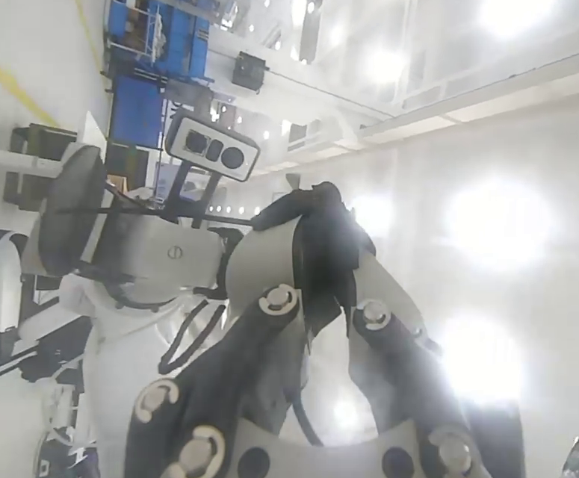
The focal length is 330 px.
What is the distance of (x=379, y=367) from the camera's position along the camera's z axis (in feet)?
0.266

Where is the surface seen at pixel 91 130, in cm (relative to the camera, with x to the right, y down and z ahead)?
(-99.1, -56.6, 185.8)

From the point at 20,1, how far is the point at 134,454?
11.001 ft

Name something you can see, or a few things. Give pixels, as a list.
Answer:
- zip tie [174, 216]

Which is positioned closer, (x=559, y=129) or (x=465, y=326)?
(x=559, y=129)

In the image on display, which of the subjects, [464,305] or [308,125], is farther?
[308,125]

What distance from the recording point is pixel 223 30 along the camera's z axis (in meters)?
5.311

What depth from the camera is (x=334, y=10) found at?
6468 millimetres

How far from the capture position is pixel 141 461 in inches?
2.64

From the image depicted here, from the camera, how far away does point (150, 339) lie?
1.088 ft

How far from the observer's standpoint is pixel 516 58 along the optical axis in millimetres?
3683

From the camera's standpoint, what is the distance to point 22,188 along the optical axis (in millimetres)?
2616

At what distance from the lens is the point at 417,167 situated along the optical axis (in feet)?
17.502

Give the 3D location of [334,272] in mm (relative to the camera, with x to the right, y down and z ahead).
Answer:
(17, 12, 115)

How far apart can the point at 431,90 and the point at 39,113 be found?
186.21 inches

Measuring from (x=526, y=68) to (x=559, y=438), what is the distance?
4600 mm

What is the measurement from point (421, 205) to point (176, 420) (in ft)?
18.712

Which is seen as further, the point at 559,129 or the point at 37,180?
the point at 559,129
